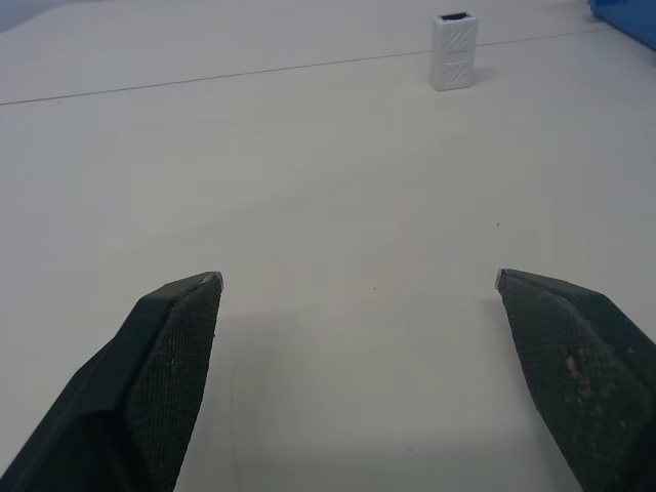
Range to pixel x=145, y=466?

Pixel x=145, y=466 sits about 61 mm away.

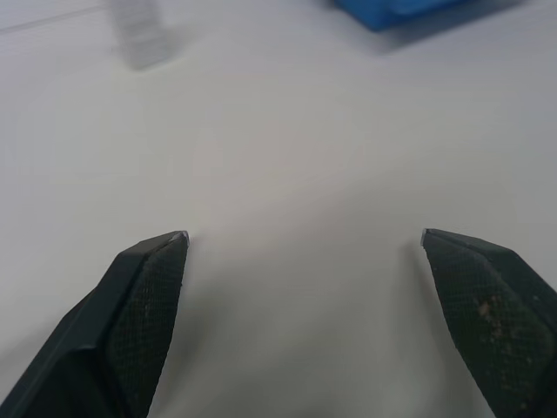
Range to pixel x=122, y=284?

Pixel x=122, y=284 sits about 66 mm away.

